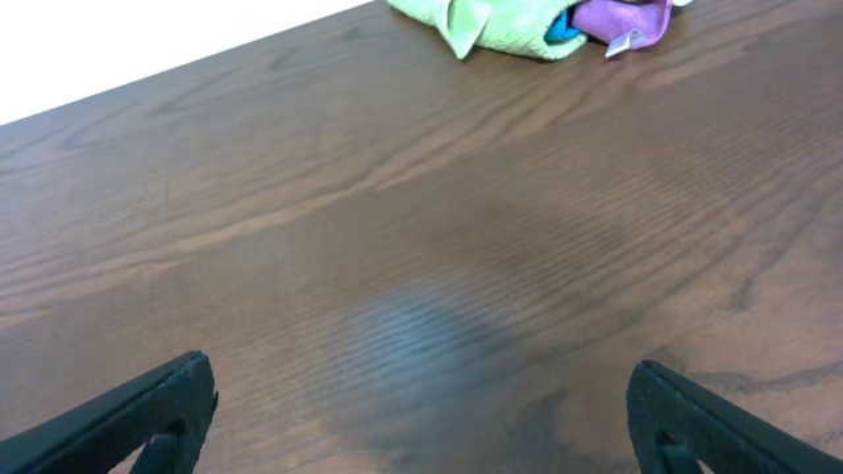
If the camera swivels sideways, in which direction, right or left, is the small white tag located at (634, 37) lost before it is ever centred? left
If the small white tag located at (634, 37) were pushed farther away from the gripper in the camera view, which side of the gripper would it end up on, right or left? right
